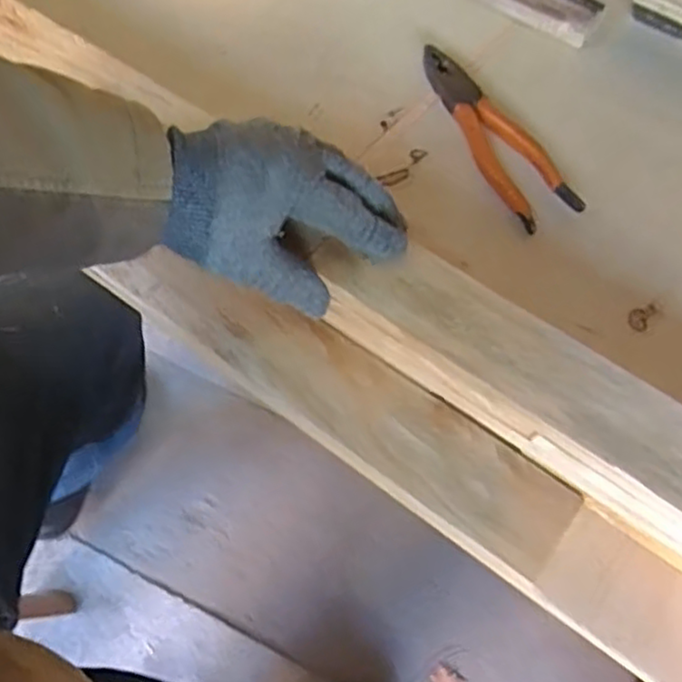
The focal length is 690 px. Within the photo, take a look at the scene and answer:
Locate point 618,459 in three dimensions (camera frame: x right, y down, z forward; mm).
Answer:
(146, 62, 361)

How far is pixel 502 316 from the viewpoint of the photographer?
1.328 ft

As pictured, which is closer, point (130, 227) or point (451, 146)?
point (130, 227)

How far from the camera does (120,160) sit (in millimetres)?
348

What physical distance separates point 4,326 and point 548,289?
0.402 m

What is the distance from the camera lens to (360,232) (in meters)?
0.404

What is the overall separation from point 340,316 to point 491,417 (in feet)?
0.362

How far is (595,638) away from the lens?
0.382 metres

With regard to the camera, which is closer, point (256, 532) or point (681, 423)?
point (681, 423)

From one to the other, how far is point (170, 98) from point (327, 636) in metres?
0.729

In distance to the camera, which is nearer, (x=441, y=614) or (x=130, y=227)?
(x=130, y=227)

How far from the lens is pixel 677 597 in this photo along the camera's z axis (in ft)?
1.269

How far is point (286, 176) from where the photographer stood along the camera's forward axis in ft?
1.225

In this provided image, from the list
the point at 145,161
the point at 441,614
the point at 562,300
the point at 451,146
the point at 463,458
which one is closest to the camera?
the point at 145,161

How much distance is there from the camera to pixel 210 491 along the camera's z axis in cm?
103.1

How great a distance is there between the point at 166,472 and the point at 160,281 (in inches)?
25.30

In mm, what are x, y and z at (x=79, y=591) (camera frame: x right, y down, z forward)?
(-362, 347, 949)

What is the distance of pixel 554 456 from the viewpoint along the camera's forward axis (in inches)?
15.38

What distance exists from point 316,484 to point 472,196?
62.0 cm

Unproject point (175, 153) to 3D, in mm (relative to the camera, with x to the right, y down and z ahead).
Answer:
(-90, -102, 375)

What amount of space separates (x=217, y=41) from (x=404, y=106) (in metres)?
0.186

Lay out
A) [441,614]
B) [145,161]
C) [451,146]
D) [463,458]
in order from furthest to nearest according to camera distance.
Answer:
[441,614]
[451,146]
[463,458]
[145,161]

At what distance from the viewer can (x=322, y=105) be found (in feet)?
1.864
